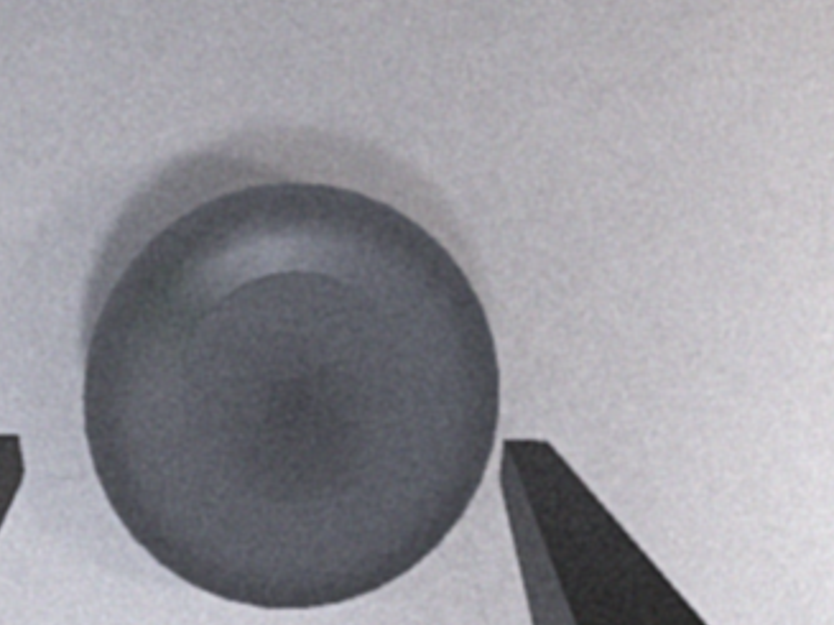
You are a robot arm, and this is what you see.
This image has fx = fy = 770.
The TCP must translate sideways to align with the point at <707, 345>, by 21.1cm to the right.
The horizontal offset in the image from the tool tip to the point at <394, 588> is 3.7cm to the right.
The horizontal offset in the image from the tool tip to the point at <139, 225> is 9.7cm to the left.
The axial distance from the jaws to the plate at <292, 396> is 24.1cm.
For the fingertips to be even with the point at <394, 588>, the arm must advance 19.6cm.
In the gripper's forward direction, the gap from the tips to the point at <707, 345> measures 26.5cm.
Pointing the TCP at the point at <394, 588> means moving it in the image down.
